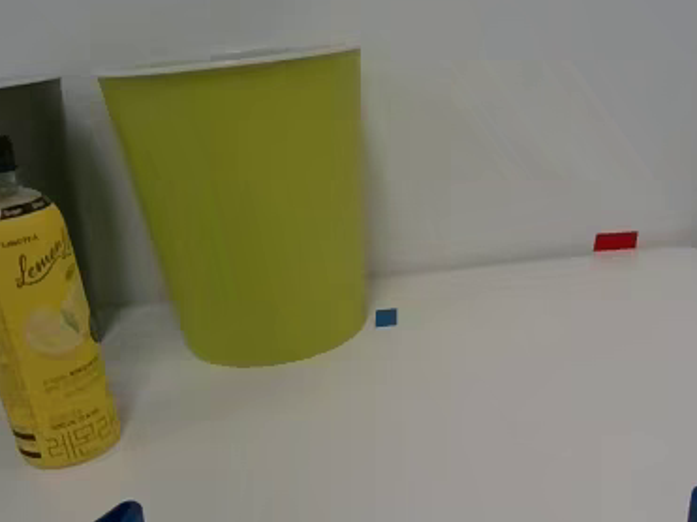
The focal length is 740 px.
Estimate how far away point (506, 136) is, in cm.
69.9
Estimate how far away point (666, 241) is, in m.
0.762
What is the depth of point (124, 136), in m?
0.524
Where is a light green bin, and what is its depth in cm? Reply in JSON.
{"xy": [252, 201], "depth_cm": 52.3}
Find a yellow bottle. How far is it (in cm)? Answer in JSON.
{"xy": [27, 303], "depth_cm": 42.4}
